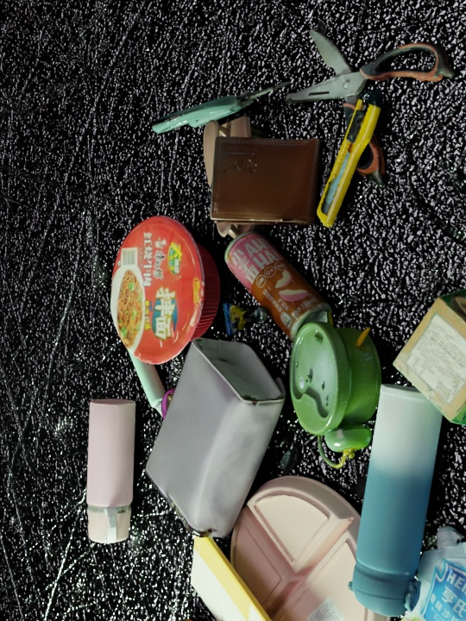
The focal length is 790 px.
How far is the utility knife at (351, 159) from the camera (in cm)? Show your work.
Edge pixels: (375, 92), (325, 226)
Real size across the line of sight ≈ 15.3 cm
Size in the image = sqrt((375 - 325)^2 + (226 - 92)^2) = 143 px
Depth = focal length * real size / size in the image = 790 * 15.3 / 143 = 84.5 cm
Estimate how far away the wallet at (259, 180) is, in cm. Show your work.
Edge pixels: (212, 182), (317, 181)
Real size across the line of sight ≈ 12.1 cm
Size in the image = sqrt((317 - 212)^2 + (182 - 181)^2) = 105 px
Depth = focal length * real size / size in the image = 790 * 12.1 / 105 = 91.0 cm
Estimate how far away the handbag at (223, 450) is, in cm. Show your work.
Edge pixels: (252, 348), (186, 525)
Real size across the line of sight ≈ 22.6 cm
Size in the image = sqrt((252 - 186)^2 + (525 - 348)^2) = 189 px
Depth = focal length * real size / size in the image = 790 * 22.6 / 189 = 94.5 cm
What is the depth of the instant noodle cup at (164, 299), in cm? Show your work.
Edge pixels: (163, 216), (163, 363)
Real size across the line of sight ≈ 19.5 cm
Size in the image = 363 - 216 = 147 px
Depth = focal length * real size / size in the image = 790 * 19.5 / 147 = 104.8 cm
